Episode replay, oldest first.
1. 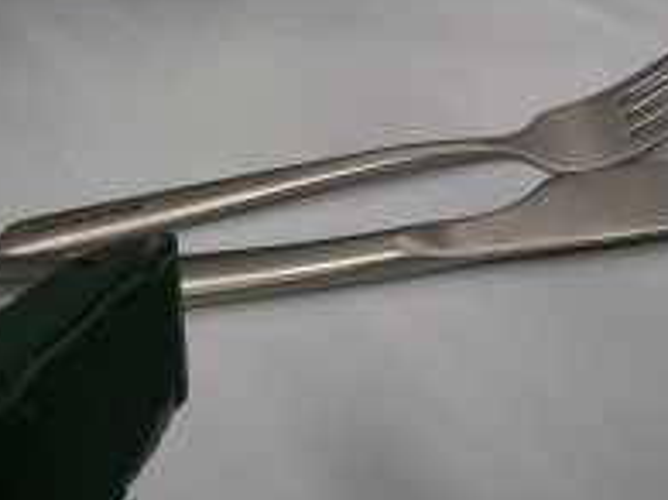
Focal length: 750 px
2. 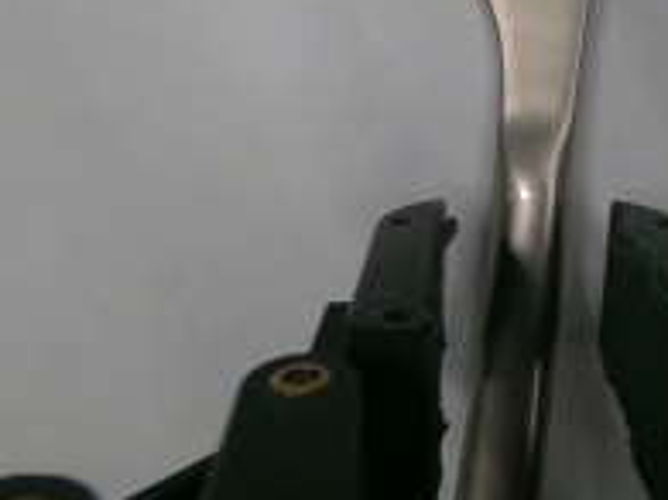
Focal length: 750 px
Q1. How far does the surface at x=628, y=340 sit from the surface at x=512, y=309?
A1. 2.2 cm

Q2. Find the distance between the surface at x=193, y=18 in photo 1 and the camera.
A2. 24.7 cm

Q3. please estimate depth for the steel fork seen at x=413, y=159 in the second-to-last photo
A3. 17.8 cm

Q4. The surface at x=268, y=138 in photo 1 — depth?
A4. 20.1 cm

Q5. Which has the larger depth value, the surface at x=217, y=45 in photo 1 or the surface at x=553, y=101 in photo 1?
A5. The surface at x=217, y=45 in photo 1

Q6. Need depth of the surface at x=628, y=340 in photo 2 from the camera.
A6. 8.5 cm

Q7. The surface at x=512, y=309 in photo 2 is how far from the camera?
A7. 10.5 cm

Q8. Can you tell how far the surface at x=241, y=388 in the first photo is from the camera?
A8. 15.8 cm

